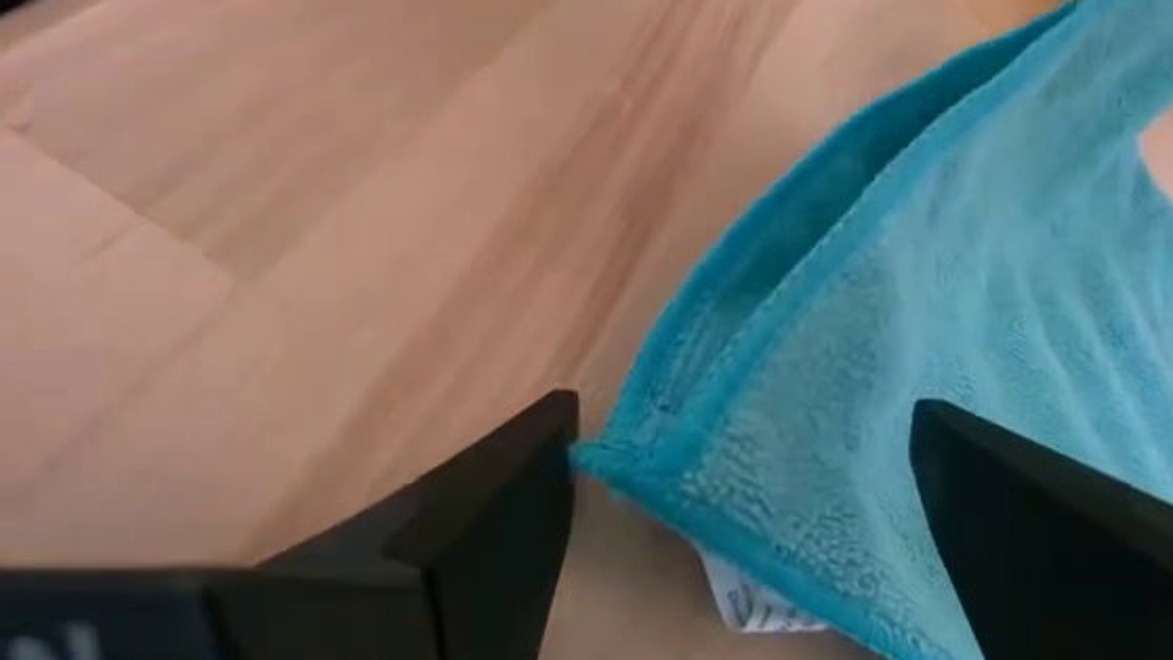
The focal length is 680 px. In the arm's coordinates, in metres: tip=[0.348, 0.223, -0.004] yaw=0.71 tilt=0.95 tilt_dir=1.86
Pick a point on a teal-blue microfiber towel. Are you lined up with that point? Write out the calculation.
Teal-blue microfiber towel: at (963, 263)
Where the gripper would land if lowered vertically: (721, 443)
Error right in the picture ~ 0.072 m
Error up in the picture ~ 0.057 m
Picture right, in the arm's axes = (cos(yaw), sin(yaw)) = (cos(0.71), sin(0.71)) = (0.758, 0.652)
Picture up, in the arm's axes = (-sin(yaw), cos(yaw)) = (-0.652, 0.758)
Move = error right * picture right + error up * picture up = 0.072 * (0.758, 0.652) + 0.057 * (-0.652, 0.758) = (0.017, 0.090) m
Target = tip + move = (0.348, 0.223) + (0.017, 0.090) = (0.365, 0.313) m
Distance to move = sqrt(0.017**2 + 0.090**2) = 0.092 m
Lined up (within 0.02 m)? 0.092 >= 0.02, so no
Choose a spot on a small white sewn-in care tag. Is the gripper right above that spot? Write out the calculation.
Small white sewn-in care tag: at (753, 608)
Where the gripper would land if lowered vertically: (721, 443)
Error right in the picture ~ 0.008 m
Error up in the picture ~ -0.025 m
Picture right, in the arm's axes = (cos(yaw), sin(yaw)) = (cos(0.71), sin(0.71)) = (0.758, 0.652)
Picture up, in the arm's axes = (-sin(yaw), cos(yaw)) = (-0.652, 0.758)
Move = error right * picture right + error up * picture up = 0.008 * (0.758, 0.652) + (-0.025) * (-0.652, 0.758) = (0.022, -0.014) m
Target = tip + move = (0.348, 0.223) + (0.022, -0.014) = (0.370, 0.209) m
Distance to move = sqrt(0.022**2 + (-0.014)**2) = 0.026 m
Lined up (within 0.02 m)? 0.026 >= 0.02, so no
